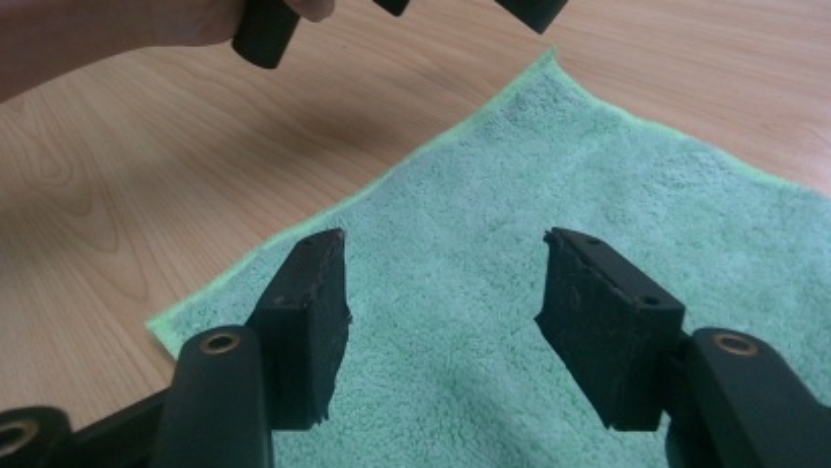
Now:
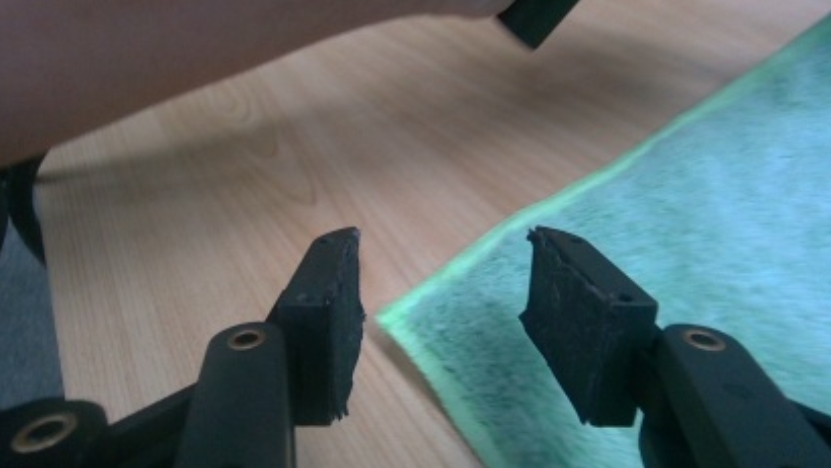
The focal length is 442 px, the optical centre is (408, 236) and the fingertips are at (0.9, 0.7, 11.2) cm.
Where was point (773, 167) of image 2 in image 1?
[470, 185]
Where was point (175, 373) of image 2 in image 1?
out of view
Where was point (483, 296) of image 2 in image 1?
[233, 301]
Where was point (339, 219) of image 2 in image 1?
[136, 263]
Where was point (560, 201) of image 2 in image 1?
[311, 223]
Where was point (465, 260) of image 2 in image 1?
[227, 275]
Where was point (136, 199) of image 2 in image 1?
out of view
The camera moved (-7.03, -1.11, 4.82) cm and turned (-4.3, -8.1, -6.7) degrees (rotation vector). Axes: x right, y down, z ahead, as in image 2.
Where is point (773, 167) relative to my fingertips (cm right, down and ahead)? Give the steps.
In image 1: (470, 185)
Lens distortion: small
With the camera's turn undone = (470, 185) rotated by (4.3, 8.1, 6.7) degrees = (544, 161)
Parallax in x = 544 - 773 = -229 px
Pixels from centre = 544 - 408 = 136 px
Depth = (focal length × move right - pixels from centre × move ahead) / parallax = (442 × (-7.03) - 136 × 4.82) / (-229) = (-3107.26 - 655.52) / (-229) = -3762.78 / (-229) = 16.4 cm
Right of the camera ≈ 13.7 cm
Down from the camera ≈ -2.6 cm
Offset = (right, down, depth) - fingertips = (13.7, -2.6, 16.4) - (0.9, 0.7, 11.2) = (12.8, -3.3, 5.2) cm
If I closed now, would that point be between the fingertips? no
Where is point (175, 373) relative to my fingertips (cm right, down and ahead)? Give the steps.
In image 1: out of view, so can't triangulate
Depth ≈ 13.8 cm
Right of the camera = (x - centre x) × depth / focal length = (175 - 408) × 13.8 / 442 = -7.3 cm
Down from the camera = (y - centre y) × depth / focal length = (373 - 236) × 13.8 / 442 = 4.3 cm
Offset = (right, down, depth) - fingertips = (-7.3, 4.3, 13.8) - (0.9, 0.7, 11.2) = (-8.2, 3.6, 2.6) cm
If I closed now, would that point be between the fingertips? no
